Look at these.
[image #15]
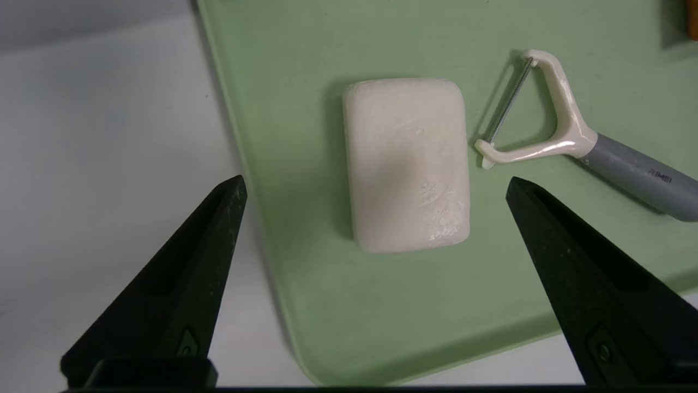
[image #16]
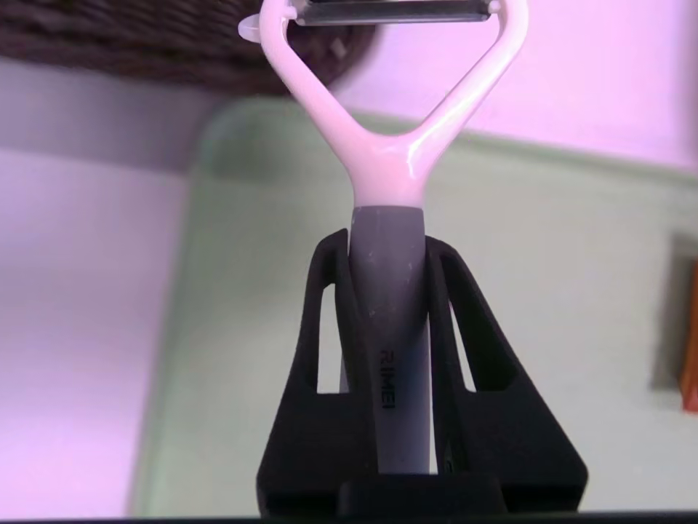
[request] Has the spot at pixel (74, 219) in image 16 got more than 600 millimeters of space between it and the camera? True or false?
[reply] false
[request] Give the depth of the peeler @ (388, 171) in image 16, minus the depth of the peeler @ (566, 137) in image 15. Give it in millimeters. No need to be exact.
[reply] -84 millimeters
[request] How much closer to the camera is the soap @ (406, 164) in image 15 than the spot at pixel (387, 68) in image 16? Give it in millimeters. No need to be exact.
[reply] 87 millimeters
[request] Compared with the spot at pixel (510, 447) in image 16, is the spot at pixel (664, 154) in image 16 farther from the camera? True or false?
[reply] true
